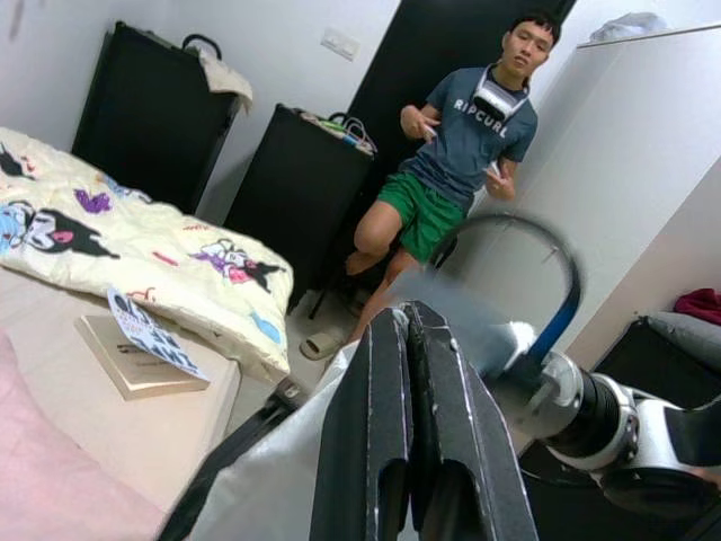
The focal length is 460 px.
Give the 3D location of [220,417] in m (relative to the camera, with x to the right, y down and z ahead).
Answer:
(-0.249, 0.257, 0.797)

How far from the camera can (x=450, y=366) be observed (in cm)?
7.8

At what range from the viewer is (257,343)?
0.94m

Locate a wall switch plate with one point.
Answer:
(337, 44)

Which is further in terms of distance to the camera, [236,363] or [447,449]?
[236,363]

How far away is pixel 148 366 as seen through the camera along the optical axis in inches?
30.81

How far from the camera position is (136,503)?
0.46m

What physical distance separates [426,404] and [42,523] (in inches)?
17.51

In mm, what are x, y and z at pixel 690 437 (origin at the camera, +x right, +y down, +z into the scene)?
(216, 111, 303)

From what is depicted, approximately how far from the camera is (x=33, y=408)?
0.49 m

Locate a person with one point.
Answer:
[451, 168]

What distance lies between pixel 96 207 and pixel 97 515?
0.94 metres

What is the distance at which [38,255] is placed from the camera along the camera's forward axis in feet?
2.86

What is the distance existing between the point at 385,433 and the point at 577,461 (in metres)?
0.30

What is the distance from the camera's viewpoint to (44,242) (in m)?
0.90

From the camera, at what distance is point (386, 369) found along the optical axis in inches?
3.06

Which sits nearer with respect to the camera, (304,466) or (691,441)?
(304,466)

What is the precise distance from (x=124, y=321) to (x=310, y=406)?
80.5cm

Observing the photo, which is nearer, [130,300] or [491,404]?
[491,404]
